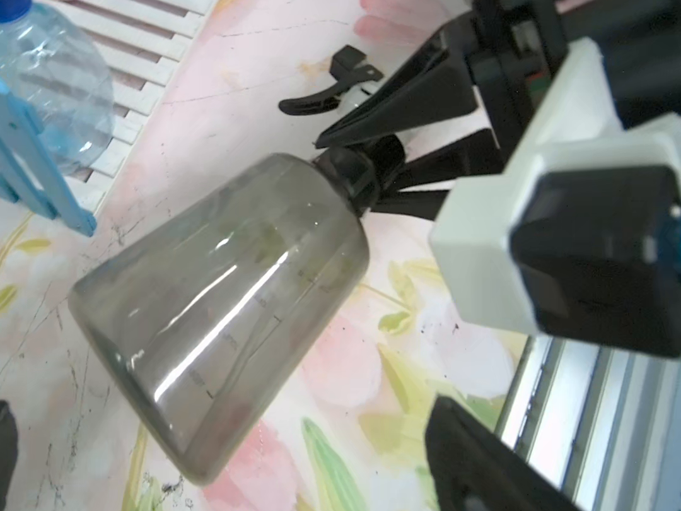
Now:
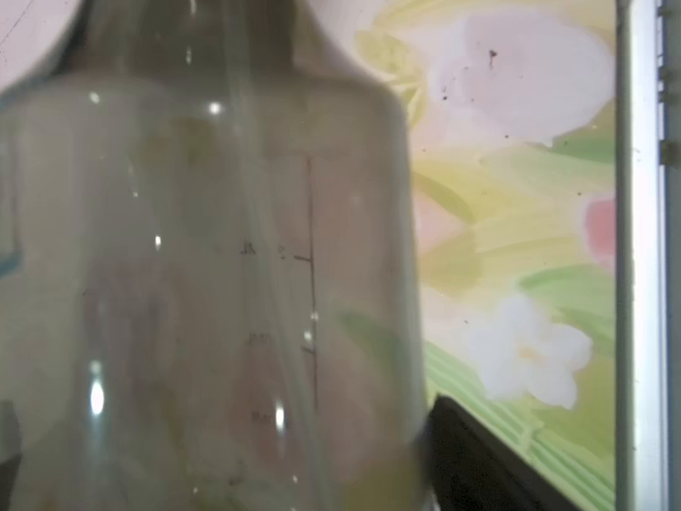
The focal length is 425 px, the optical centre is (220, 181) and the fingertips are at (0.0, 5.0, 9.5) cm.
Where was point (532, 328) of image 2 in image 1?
[412, 501]
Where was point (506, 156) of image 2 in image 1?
[440, 387]
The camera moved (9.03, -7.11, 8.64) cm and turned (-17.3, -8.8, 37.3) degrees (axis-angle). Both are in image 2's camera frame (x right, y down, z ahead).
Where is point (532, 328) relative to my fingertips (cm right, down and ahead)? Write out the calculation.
In image 1: (412, 501)
Lens distortion: small, but non-square pixels can throw off triangulation
Depth ≈ 17.9 cm
Right of the camera ≈ 13.2 cm
Down from the camera ≈ 5.8 cm
Offset = (right, down, depth) - fingertips = (13.2, 5.8, 17.9) - (0.0, 5.0, 9.5) = (13.2, 0.8, 8.4) cm
Is that point where the fingertips would close? no
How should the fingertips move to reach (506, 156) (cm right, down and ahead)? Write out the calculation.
In image 1: (440, 387)
Lens distortion: small, but non-square pixels can throw off triangulation
Depth ≈ 18.7 cm
Right of the camera = (x - centre x) * depth / focal length = (506 - 220) * 18.7 / 425 = 12.6 cm
Down from the camera = (y - centre y) * depth / focal length = (156 - 181) * 18.7 / 425 = -1.1 cm
Offset = (right, down, depth) - fingertips = (12.6, -1.1, 18.7) - (0.0, 5.0, 9.5) = (12.6, -6.1, 9.2) cm
Is that point where the fingertips would close? no
